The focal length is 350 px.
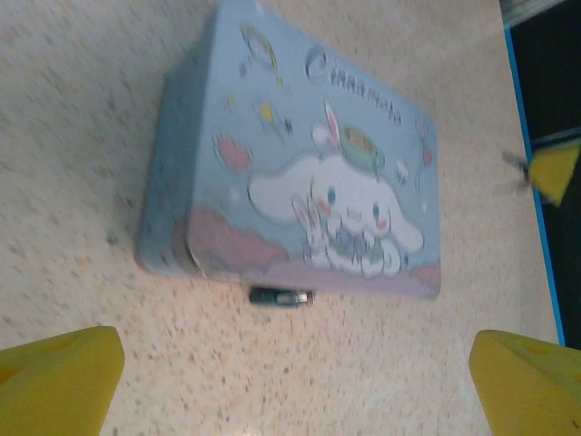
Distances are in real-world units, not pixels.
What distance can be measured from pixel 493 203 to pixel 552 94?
0.309 metres

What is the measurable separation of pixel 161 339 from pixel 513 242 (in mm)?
503

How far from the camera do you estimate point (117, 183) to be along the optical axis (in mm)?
185

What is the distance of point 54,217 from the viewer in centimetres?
16.5

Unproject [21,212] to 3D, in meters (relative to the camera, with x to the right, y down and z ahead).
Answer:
(-0.122, -0.002, 0.158)

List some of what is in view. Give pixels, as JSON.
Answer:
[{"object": "padlock", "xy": [282, 294]}]

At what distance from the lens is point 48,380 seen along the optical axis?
67mm

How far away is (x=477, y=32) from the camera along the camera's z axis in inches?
21.26

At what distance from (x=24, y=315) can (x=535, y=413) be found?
0.607ft

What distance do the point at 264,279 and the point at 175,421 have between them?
0.104m

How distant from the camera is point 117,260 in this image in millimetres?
180

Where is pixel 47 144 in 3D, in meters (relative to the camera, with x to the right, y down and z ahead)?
(-0.117, -0.035, 0.168)

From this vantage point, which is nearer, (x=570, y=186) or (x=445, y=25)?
(x=570, y=186)

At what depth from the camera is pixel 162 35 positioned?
0.213 metres

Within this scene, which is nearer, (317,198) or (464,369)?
(317,198)

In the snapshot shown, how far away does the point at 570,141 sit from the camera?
601 mm

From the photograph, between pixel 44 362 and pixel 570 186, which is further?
pixel 570 186

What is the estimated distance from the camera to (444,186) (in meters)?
0.401
